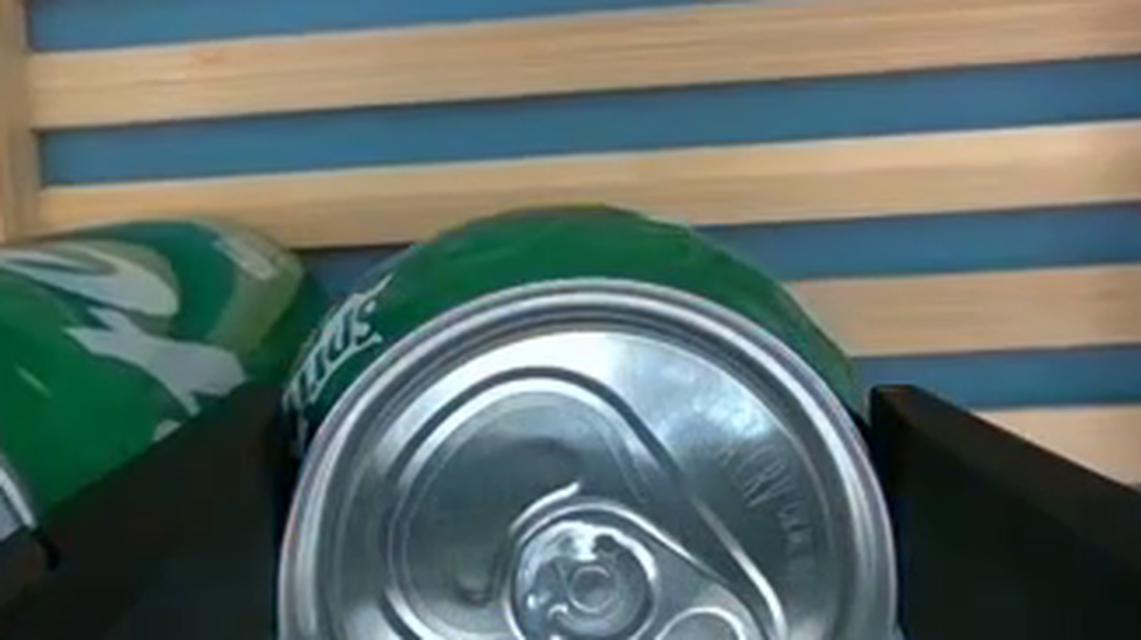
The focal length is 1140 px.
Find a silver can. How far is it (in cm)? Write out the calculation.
Pixel: (586, 561)
Endpoints: (280, 577), (895, 562)
Size in pixels = √((895 − 280)² + (577 − 562)²) = 615 px
Real size ≈ 5.1 cm
Depth = focal length × real size / size in pixels = 1140 × 5.1 / 615 = 9.5 cm
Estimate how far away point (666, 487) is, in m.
0.092
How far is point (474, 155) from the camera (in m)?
0.228
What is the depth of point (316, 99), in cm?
23.0
